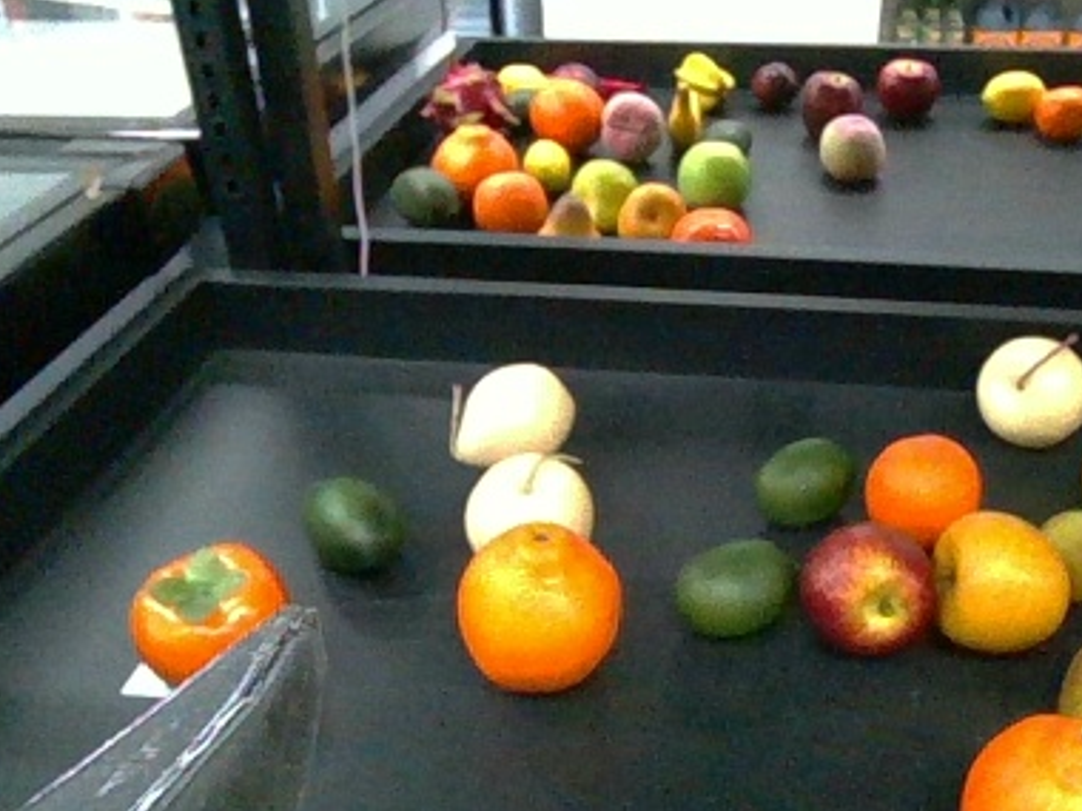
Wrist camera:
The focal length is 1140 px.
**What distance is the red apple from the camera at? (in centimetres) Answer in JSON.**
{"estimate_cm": 66.5}

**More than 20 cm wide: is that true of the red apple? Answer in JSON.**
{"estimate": false}

